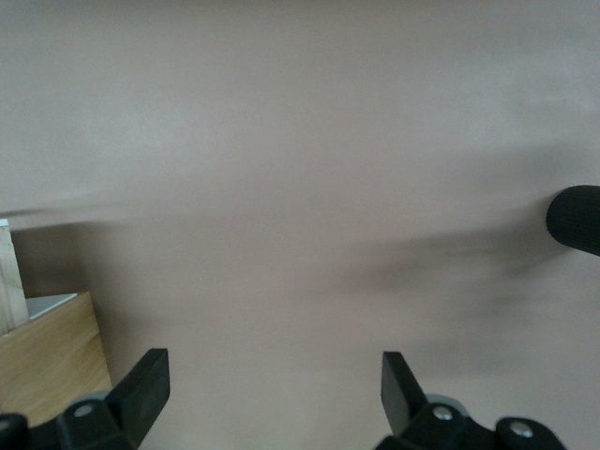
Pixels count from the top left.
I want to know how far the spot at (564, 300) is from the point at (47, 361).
approximately 788 mm
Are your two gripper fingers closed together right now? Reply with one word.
No
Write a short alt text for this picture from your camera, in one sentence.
Two black gripper fingers over a plain pale surface, with a wooden object at the left and a dark rounded object at the right.
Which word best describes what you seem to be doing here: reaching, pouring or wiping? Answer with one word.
Reaching
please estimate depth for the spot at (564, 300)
approximately 576 mm
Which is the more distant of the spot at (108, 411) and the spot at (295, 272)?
the spot at (295, 272)
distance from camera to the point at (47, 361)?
approximately 508 mm
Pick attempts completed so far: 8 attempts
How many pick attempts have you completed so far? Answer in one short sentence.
I have completed 8 attempts so far.
